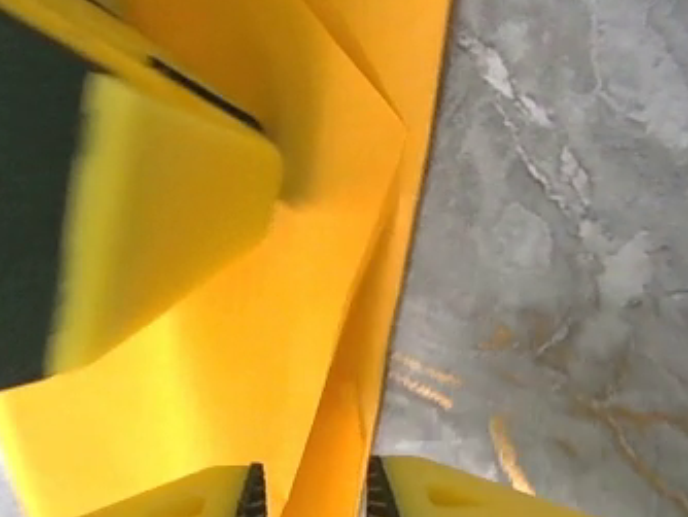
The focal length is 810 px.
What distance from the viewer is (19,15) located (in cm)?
7.8

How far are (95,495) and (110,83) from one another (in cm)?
9.9

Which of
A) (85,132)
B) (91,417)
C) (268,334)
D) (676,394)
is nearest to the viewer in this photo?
(85,132)

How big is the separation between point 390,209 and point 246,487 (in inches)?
1.87

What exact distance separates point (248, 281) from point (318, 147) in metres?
0.025

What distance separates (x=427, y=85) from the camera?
0.370ft

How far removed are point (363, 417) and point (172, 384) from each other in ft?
0.120

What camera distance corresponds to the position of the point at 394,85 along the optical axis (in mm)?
115

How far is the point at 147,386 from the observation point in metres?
0.144

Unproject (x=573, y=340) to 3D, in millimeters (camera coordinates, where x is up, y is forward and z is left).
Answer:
(-11, 109, -30)

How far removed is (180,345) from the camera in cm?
13.8

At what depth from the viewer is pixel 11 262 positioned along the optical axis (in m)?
0.084

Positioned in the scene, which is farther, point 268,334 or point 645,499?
point 268,334

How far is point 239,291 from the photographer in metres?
0.131

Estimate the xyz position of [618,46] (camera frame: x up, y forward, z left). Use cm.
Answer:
(2.7, 10.2, -3.5)

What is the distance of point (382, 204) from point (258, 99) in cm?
2.7

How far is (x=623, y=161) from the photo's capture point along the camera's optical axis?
0.104m

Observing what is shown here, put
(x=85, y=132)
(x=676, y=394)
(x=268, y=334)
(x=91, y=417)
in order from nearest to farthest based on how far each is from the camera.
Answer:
(x=85, y=132) → (x=676, y=394) → (x=268, y=334) → (x=91, y=417)

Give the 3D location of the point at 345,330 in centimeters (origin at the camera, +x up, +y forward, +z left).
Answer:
(-1.1, 12.3, 0.0)

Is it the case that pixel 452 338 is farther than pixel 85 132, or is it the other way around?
pixel 452 338

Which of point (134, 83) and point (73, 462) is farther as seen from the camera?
point (73, 462)

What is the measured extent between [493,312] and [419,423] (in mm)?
21

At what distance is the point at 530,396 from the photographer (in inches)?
4.44
